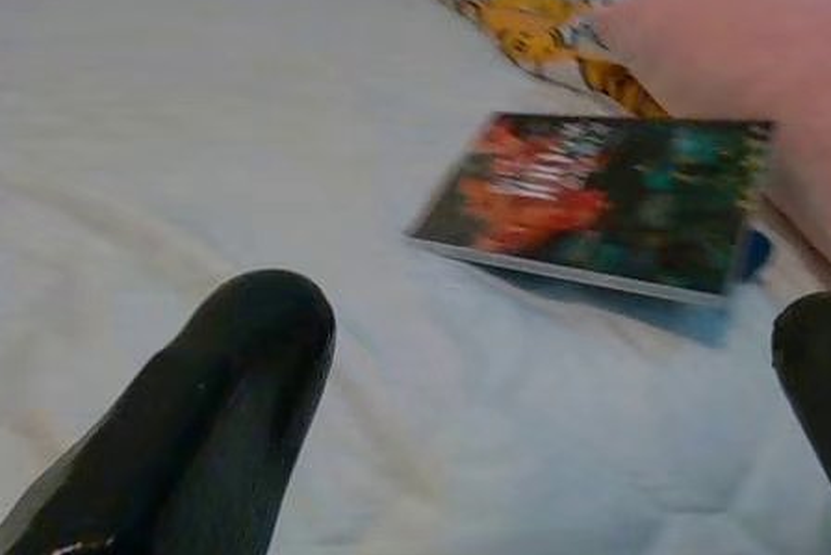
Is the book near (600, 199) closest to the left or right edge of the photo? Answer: right
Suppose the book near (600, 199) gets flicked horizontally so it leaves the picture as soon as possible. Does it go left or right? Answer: right
